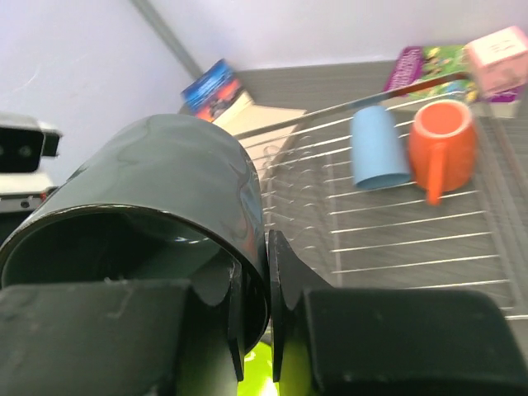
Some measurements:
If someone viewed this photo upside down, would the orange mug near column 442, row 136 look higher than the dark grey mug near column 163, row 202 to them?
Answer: No.
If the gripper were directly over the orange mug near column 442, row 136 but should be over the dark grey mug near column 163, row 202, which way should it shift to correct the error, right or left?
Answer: Left.
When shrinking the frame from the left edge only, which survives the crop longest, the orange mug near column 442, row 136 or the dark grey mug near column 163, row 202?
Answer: The orange mug.
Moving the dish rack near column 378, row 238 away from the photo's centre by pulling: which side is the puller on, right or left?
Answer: Right.
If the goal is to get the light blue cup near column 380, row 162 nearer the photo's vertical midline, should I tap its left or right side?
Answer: Right.
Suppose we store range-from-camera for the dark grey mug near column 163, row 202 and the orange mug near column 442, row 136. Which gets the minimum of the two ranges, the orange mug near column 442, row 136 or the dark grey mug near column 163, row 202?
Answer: The dark grey mug.
